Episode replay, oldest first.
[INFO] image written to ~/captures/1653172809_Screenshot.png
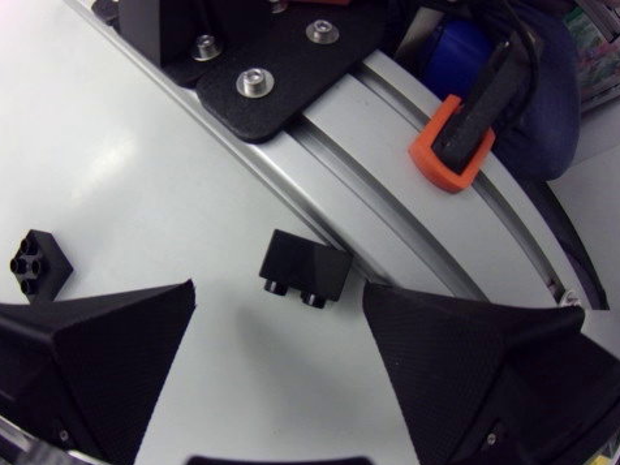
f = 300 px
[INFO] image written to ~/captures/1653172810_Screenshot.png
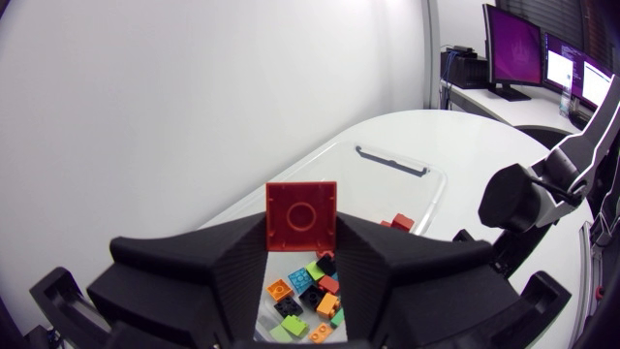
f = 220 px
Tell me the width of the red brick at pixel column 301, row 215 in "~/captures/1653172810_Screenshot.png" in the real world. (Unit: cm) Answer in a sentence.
I'd put it at 3.1cm.
